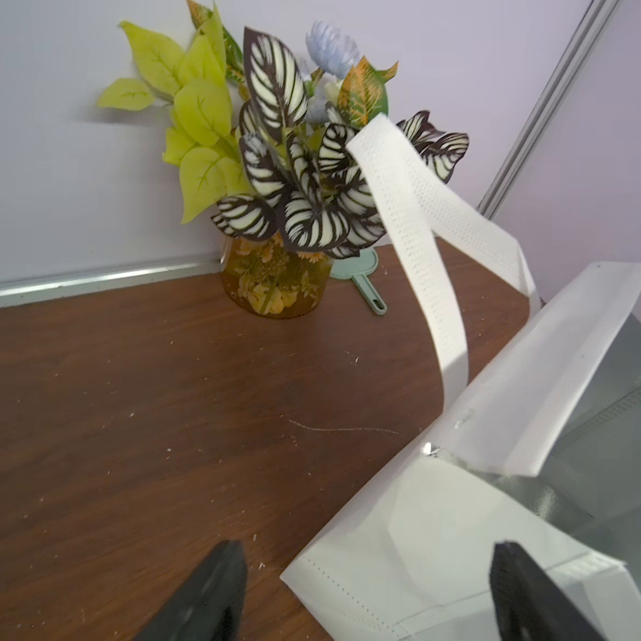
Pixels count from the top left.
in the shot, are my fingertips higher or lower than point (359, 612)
Higher.
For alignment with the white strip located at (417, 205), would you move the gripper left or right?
Right.
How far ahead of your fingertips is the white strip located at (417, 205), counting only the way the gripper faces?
12.3 cm.
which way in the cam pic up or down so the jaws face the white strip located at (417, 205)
Up.
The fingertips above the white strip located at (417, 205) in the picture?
No.
